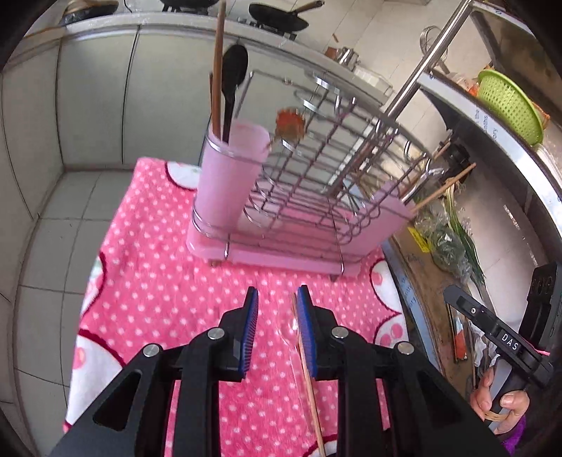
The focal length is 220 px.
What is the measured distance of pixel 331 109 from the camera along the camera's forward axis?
2.867ft

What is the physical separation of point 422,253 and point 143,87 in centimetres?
109.9

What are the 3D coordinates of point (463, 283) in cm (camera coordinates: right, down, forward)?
(56.3, 13.7, 47.5)

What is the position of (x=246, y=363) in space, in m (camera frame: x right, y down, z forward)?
(-0.013, 0.049, 0.074)

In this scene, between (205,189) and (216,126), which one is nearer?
(216,126)

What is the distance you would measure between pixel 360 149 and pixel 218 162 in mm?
517

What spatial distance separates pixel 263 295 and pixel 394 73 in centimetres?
124.6

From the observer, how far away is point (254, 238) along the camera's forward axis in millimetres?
276

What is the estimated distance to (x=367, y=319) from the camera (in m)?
0.317

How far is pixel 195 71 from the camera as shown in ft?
1.934

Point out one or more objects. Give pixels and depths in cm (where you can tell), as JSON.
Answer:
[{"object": "wooden chopstick", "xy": [218, 67], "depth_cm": 12.9}, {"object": "loose chopstick", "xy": [309, 373]}, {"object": "green basket", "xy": [509, 102]}, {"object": "black spoon", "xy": [234, 74], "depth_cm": 14.7}, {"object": "clear spoon", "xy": [288, 330]}, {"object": "floor", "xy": [53, 246]}]

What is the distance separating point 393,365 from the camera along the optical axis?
6.1cm

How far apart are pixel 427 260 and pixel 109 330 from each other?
2.135 feet

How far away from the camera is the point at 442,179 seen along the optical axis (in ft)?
1.708

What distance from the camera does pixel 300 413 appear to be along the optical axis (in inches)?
7.57

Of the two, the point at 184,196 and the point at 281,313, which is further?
the point at 184,196

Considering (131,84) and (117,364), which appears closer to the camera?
(117,364)

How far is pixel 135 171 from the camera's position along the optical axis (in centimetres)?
29.2
